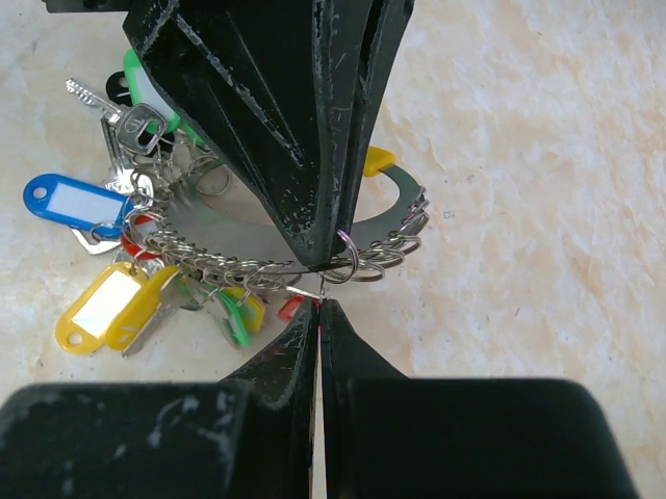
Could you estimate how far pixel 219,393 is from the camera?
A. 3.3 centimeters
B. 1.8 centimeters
A
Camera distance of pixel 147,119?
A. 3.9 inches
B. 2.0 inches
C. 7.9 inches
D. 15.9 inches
C
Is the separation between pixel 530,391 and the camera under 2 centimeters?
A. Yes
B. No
B
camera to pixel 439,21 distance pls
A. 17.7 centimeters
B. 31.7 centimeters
B
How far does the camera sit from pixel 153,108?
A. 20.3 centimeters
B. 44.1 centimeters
A
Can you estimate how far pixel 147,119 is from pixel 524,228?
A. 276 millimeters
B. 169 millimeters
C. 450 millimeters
A
